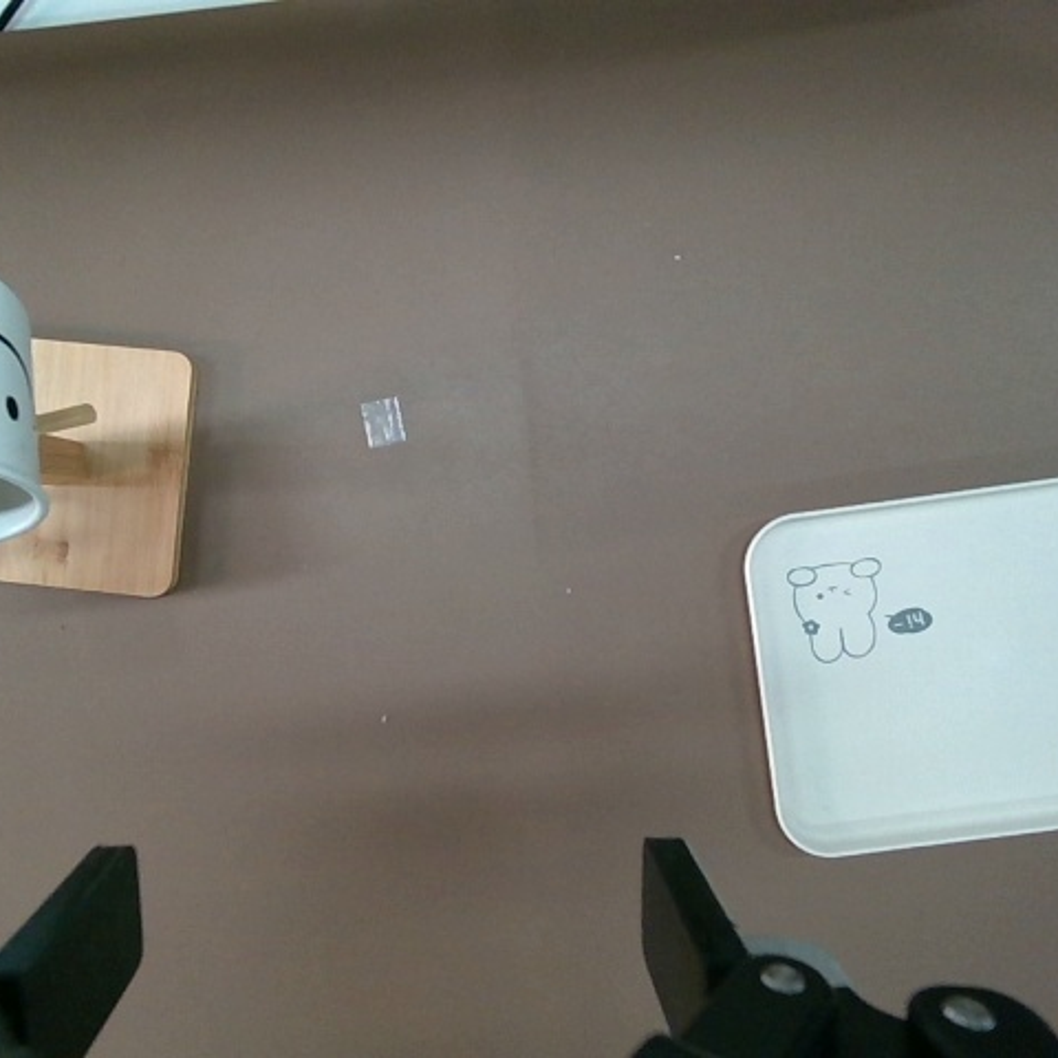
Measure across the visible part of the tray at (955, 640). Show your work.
Physical size ≈ 21.7 cm
Edge pixels: (943, 496), (985, 835)
Size in the image = √((985 - 943)² + (835 - 496)²) = 342 px
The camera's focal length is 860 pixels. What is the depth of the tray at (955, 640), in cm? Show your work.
Depth = focal length · physical size / size in the image = 860 · 21.7 / 342 = 54.6 cm
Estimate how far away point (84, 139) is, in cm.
56.1
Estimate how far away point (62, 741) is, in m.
0.56
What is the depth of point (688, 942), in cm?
11.8
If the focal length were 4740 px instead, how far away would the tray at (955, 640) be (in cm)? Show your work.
Depth = focal length · physical size / size in the image = 4740 · 21.7 / 342 = 300.8 cm
